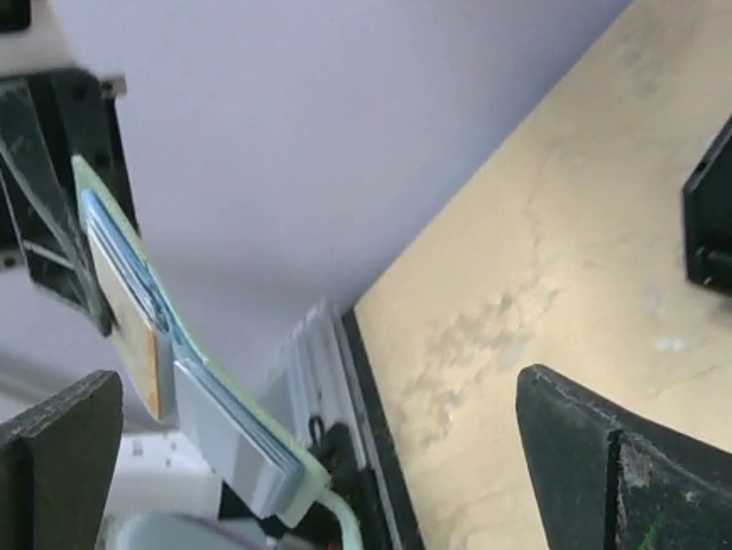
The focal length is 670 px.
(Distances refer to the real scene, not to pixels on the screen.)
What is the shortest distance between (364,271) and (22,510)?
748mm

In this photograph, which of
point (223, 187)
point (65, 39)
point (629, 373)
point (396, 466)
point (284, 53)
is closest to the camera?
point (65, 39)

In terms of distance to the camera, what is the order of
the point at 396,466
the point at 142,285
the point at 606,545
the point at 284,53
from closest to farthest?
the point at 606,545, the point at 142,285, the point at 396,466, the point at 284,53

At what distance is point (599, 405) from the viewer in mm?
115

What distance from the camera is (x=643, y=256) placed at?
0.510 m

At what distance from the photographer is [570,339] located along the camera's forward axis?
526 millimetres

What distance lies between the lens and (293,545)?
0.648m

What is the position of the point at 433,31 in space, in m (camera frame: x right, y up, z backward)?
(0.067, 0.244, -0.681)

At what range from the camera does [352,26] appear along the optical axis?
0.664m

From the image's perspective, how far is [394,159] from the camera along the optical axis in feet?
2.483

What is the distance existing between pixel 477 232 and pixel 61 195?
1.513ft

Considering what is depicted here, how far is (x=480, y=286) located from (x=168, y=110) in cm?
35.9

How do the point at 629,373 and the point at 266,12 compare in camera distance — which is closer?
the point at 629,373

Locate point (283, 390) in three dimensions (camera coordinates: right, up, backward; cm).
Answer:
(-10.6, -14.6, -83.5)

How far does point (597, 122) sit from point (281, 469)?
50.7 centimetres

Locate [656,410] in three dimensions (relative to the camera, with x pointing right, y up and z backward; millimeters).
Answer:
(190, -89, -443)

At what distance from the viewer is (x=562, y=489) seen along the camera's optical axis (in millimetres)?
122

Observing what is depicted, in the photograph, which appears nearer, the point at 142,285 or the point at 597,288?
the point at 142,285

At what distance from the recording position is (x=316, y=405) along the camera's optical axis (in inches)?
29.69

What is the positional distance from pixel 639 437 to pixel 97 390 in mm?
98

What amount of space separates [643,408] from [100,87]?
1.265ft

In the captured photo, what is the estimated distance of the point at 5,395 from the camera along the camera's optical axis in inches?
31.02

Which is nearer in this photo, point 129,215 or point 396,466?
point 129,215
